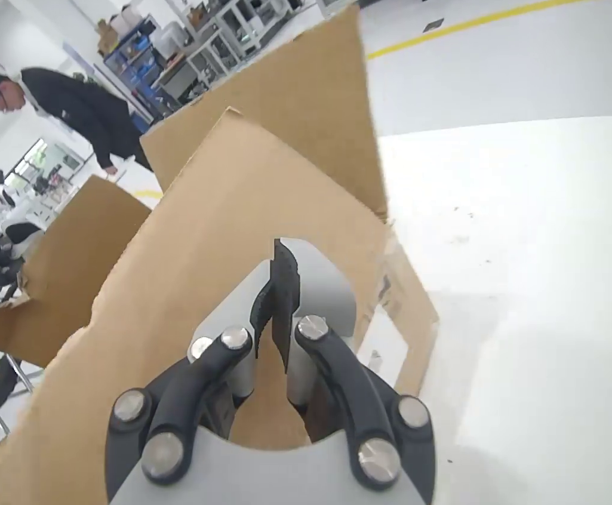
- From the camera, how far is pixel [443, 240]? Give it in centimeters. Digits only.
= 34.5
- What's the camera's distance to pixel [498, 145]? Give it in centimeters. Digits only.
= 37.8
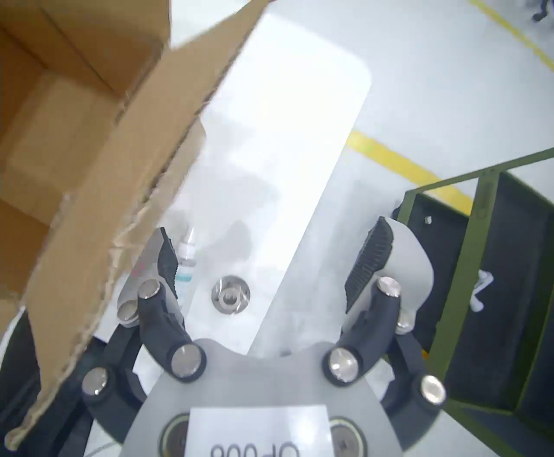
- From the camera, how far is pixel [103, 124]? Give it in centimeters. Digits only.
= 30.4
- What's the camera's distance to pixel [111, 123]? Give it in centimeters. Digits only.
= 30.4
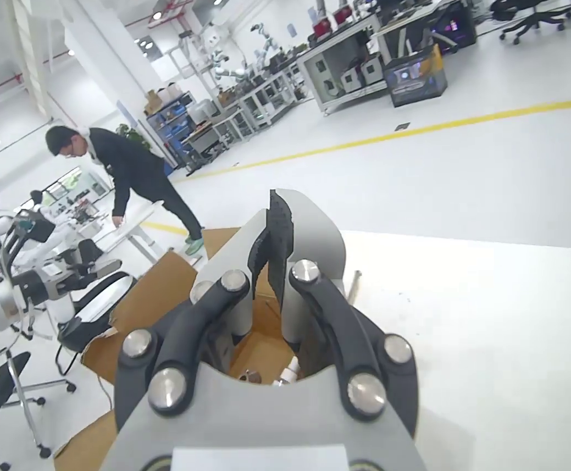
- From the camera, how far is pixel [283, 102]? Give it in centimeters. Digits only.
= 510.1
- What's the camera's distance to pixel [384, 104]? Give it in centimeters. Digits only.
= 284.6
